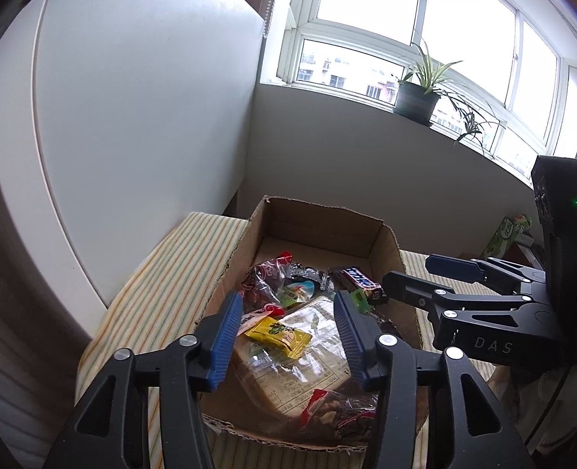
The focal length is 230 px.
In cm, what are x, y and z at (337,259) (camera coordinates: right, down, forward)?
(6.5, 3.2, 30.1)

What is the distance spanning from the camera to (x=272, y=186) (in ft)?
2.428

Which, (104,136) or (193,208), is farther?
(193,208)

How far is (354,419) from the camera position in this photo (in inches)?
4.22

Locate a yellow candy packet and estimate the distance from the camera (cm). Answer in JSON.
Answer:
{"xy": [279, 334], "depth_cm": 15.3}

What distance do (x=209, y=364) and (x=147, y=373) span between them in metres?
0.024

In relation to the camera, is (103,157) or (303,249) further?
(303,249)

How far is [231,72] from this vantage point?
1.194 feet

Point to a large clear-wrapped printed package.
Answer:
(311, 366)

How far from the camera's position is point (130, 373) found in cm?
5.6

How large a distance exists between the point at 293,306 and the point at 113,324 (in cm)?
18.1

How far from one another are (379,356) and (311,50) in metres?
1.467

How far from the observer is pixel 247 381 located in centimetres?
13.5

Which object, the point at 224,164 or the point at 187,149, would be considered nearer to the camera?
the point at 187,149

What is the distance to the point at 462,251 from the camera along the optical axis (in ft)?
2.690

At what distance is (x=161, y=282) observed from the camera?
22.6 centimetres

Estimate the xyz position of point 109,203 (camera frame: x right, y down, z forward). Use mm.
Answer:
(-163, -29, 166)

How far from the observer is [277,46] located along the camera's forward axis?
0.911 metres

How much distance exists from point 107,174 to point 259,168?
1.896ft
